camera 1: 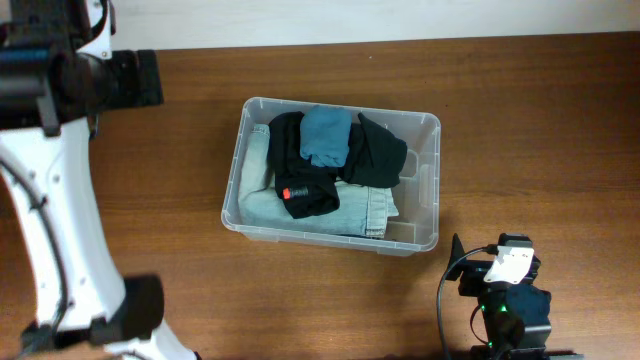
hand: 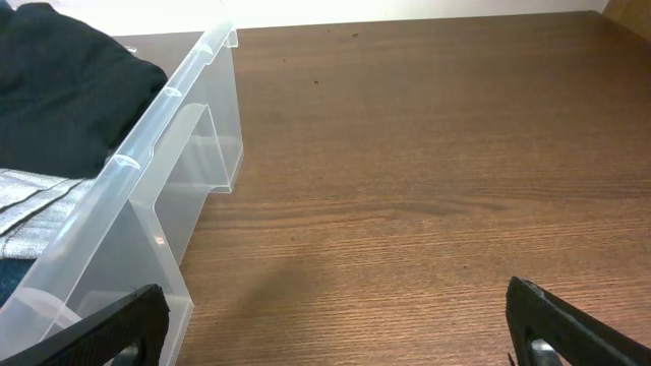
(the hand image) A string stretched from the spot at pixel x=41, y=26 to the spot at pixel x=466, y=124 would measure 38.4 centimeters.
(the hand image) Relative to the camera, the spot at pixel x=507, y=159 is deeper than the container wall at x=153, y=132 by 18.5 centimeters.
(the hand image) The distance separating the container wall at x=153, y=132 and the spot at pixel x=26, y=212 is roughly 10.0 centimeters.
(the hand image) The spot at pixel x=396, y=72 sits 45.2 centimeters from the camera.
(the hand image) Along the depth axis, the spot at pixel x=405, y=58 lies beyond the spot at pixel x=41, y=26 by 26.1 centimeters.
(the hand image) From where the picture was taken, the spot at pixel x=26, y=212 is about 17.9 centimeters away.
